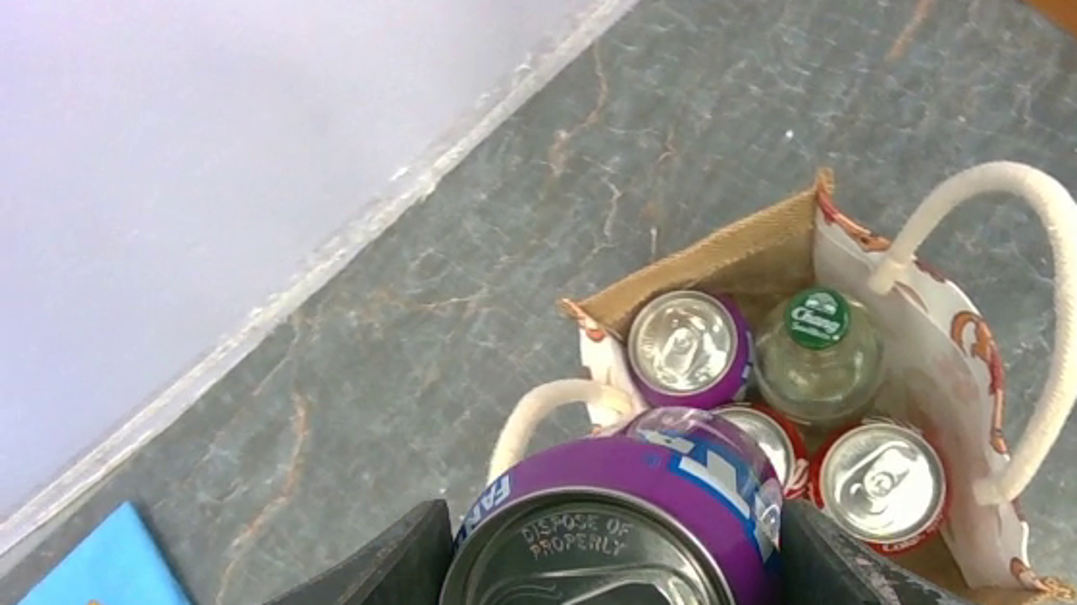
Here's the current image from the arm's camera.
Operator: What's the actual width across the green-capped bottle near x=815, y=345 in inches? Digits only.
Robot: 2.2
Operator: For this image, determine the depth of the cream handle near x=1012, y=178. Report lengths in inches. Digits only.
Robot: 9.0
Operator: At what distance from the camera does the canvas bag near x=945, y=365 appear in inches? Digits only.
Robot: 13.7
